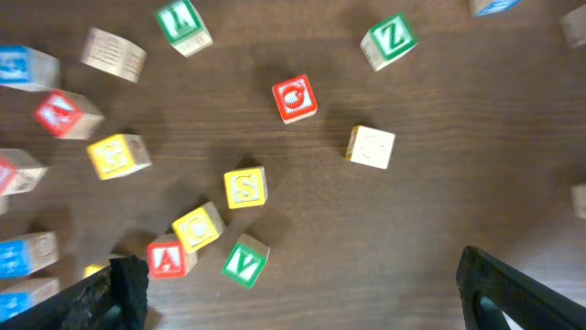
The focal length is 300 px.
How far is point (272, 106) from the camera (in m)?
0.28
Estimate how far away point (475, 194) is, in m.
0.28
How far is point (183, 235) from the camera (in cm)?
25.2
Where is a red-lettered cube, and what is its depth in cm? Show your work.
Pixel: (171, 262)
Edge pixels: (148, 256), (196, 256)
Size in the image = 196 − 148 = 48 px
Real size ≈ 4.0 cm
Distance from the camera = focal length × real size / size in the image = 300 × 4.0 / 48 = 25.0 cm
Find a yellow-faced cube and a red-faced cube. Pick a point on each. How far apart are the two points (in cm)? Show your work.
Yellow-faced cube: at (247, 192), depth ≈ 25.0 cm
Red-faced cube: at (291, 92), depth ≈ 24.2 cm
Difference in the image plane ≈ 9.0 cm
Depth difference = 25.0 − 24.2 = 0.8 cm
Distance = √(difference in the image plane² + depth difference²) = √(9.0² + 0.8²) = 9.0 cm
